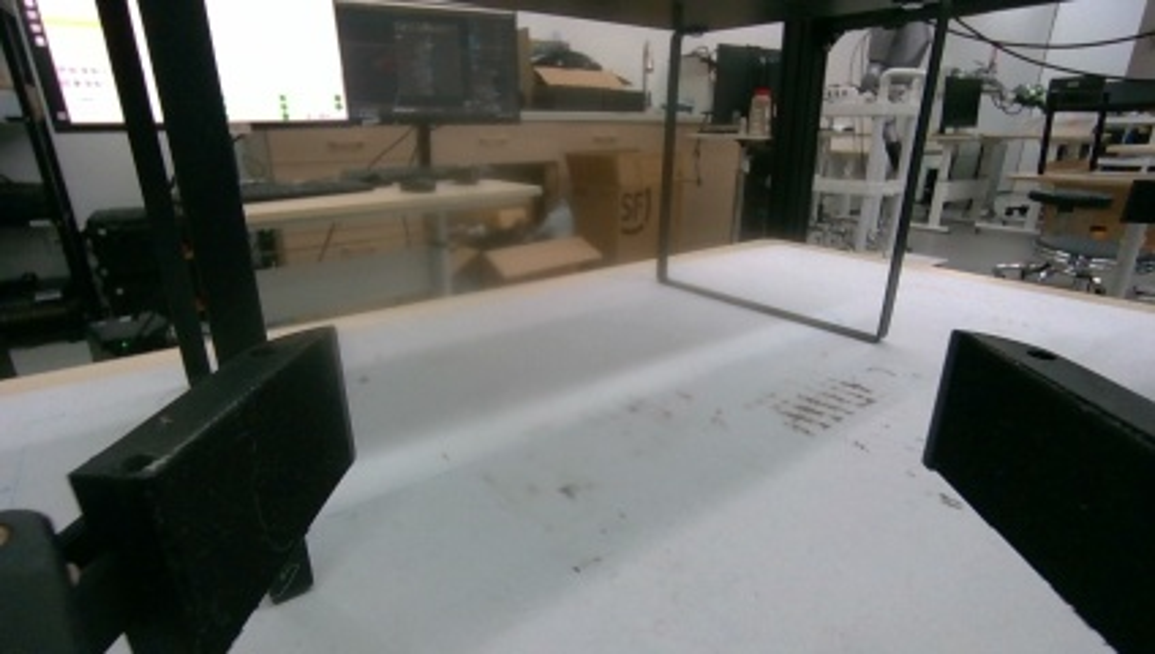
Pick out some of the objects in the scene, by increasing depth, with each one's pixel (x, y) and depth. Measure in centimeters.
- white table: [614, 459]; 25.1 cm
- white table: [388, 203]; 128.8 cm
- black metal frame: [804, 39]; 134.3 cm
- computer monitor: [279, 61]; 140.2 cm
- computer monitor: [448, 64]; 165.4 cm
- cardboard box: [567, 254]; 249.0 cm
- cardboard box: [614, 200]; 259.5 cm
- plastic bottle: [761, 102]; 274.2 cm
- computer monitor: [739, 72]; 280.8 cm
- cardboard box: [554, 88]; 283.1 cm
- computer monitor: [960, 107]; 440.6 cm
- white table: [979, 192]; 464.8 cm

